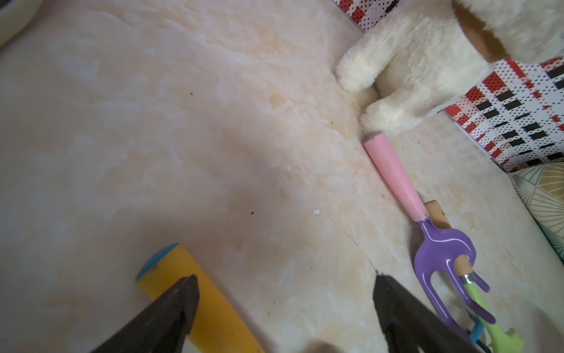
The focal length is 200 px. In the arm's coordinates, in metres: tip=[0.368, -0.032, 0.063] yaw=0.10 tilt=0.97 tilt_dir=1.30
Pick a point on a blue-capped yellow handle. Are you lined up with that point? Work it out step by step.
Blue-capped yellow handle: at (219, 314)
Where the gripper would land, going straight down: (249, 280)
Gap right in the image ≈ -0.023 m
Gap up in the image ≈ -0.015 m
Image right, in the arm's axes = (cos(yaw), sin(yaw)) = (cos(0.10), sin(0.10)) = (0.995, 0.100)
Image up, in the arm's axes = (-sin(yaw), cos(yaw)) = (-0.100, 0.995)
Move = gap right × image right + gap up × image up = -0.023 × (0.995, 0.100) + (-0.015) × (-0.100, 0.995) = (-0.021, -0.017) m
Goal = tip + move = (0.368, -0.032) + (-0.021, -0.017) = (0.347, -0.049) m
Length of the move = √((-0.021)² + (-0.017)²) = 0.027 m
Lined up (within 0.02 m)? 0.027 ≥ 0.02, so no
